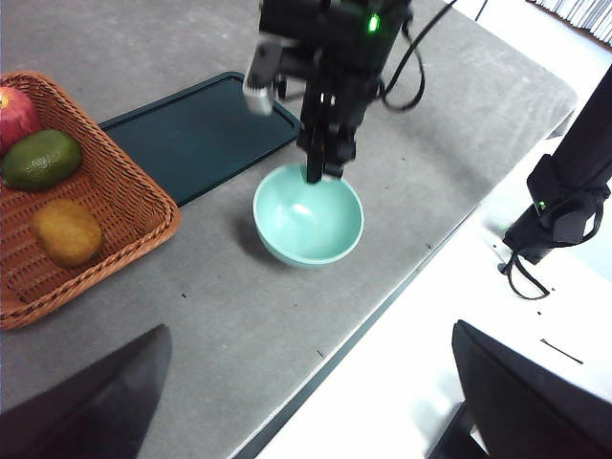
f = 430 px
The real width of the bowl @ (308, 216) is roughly 13 cm.
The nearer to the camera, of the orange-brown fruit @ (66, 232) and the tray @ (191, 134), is the orange-brown fruit.
